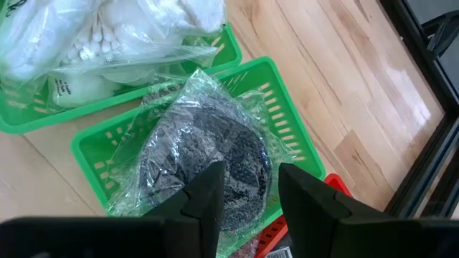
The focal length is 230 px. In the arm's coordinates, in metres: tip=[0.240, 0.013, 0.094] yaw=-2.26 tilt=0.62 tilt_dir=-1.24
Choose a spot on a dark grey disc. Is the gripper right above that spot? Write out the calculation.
Dark grey disc: pixel (208, 150)
Where the gripper would land: (197, 168)
Gap right in the image: about -0.010 m, ignoring height (the point only appears right of the landing spot because of the viewpoint)
Gap up in the image: about 0.011 m
Image right, in the arm's axes = (cos(yaw), sin(yaw)) = (cos(-2.26), sin(-2.26)) = (-0.636, -0.772)
Image up, in the arm's axes = (-sin(yaw), cos(yaw)) = (0.772, -0.636)
Move = gap right * image right + gap up * image up = -0.010 * (-0.636, -0.772) + 0.011 * (0.772, -0.636) = (0.015, 0.001) m
Target = tip + move = (0.240, 0.013) + (0.015, 0.001) = (0.255, 0.014) m
Distance to move = sqrt(0.015^2 + 0.001^2) = 0.015 m
Lined up (within 0.02 m)? 0.015 < 0.02, so yes
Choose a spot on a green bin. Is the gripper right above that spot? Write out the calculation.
Green bin: pixel (94, 155)
Where the gripper would land: (197, 168)
Gap right in the image: about -0.075 m
Gap up in the image: about 0.007 m
Image right, in the arm's axes = (cos(yaw), sin(yaw)) = (cos(-2.26), sin(-2.26)) = (-0.636, -0.772)
Image up, in the arm's axes = (-sin(yaw), cos(yaw)) = (0.772, -0.636)
Move = gap right * image right + gap up * image up = -0.075 * (-0.636, -0.772) + 0.007 * (0.772, -0.636) = (0.053, 0.053) m
Target = tip + move = (0.240, 0.013) + (0.053, 0.053) = (0.293, 0.066) m
Distance to move = sqrt(0.053^2 + 0.053^2) = 0.075 m
Lined up (within 0.02 m)? 0.075 >= 0.02, so no
